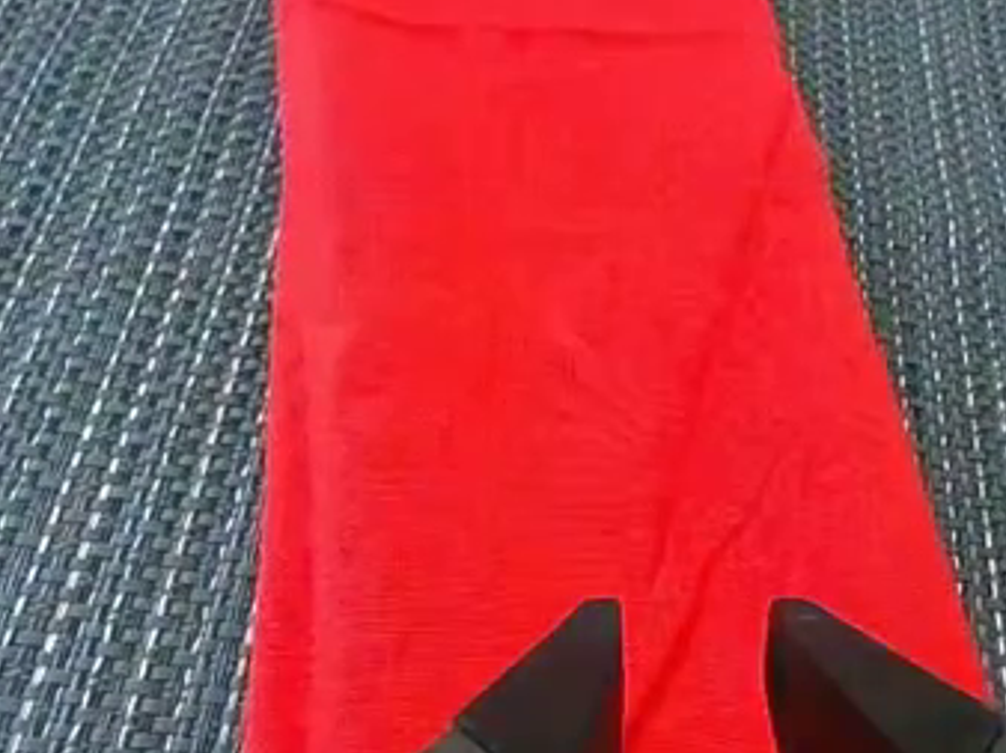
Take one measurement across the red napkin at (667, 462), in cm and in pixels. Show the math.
True size: about 12.2 cm
Edges: (269, 445), (917, 473)
Size in the image = sqrt((917 - 269)^2 + (473 - 445)^2) = 649 px
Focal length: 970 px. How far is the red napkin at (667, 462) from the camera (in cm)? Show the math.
Distance = focal length * true size / size in the image = 970 * 12.2 / 649 = 18.2 cm
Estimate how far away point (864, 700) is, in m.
0.079
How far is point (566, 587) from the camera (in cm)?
16.2
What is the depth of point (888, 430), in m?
0.191
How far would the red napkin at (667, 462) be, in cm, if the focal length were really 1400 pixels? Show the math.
Distance = focal length * true size / size in the image = 1400 * 12.2 / 649 = 26.3 cm
